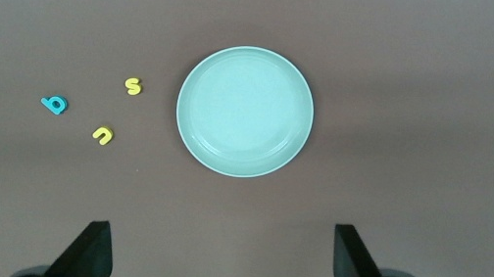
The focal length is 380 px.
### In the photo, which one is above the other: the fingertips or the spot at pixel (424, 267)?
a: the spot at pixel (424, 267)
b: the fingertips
b: the fingertips

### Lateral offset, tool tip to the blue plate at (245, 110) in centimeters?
right 0.6 cm

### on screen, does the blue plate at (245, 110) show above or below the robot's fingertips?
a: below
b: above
b: above

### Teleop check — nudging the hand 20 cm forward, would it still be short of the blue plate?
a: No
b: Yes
b: Yes

